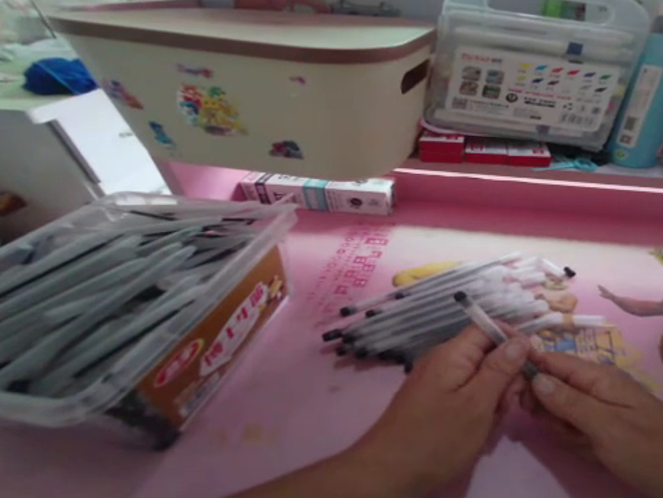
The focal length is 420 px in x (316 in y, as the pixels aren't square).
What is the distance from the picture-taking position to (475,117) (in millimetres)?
331

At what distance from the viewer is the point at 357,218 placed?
0.538 meters

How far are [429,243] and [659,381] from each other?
27.1 centimetres

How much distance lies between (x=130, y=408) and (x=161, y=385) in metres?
0.016

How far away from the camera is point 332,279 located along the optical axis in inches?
18.01

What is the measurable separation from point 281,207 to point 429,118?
15.8cm

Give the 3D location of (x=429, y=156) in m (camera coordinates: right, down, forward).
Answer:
(0.080, -0.104, 0.352)

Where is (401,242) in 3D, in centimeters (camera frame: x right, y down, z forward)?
(7.7, -0.8, 48.7)

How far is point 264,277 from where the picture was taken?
1.218 feet

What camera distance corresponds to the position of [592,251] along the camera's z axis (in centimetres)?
41.7

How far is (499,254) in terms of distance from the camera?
44.0 centimetres

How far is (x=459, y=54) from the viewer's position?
0.968 feet

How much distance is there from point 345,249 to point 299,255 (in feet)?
0.155

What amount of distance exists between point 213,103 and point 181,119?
3.8 cm

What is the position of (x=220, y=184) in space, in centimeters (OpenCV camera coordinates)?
(-12.2, -10.3, 55.0)

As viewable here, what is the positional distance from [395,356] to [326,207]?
0.885 ft

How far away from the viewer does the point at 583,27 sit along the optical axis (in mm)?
244

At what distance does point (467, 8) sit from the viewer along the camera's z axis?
0.269 meters
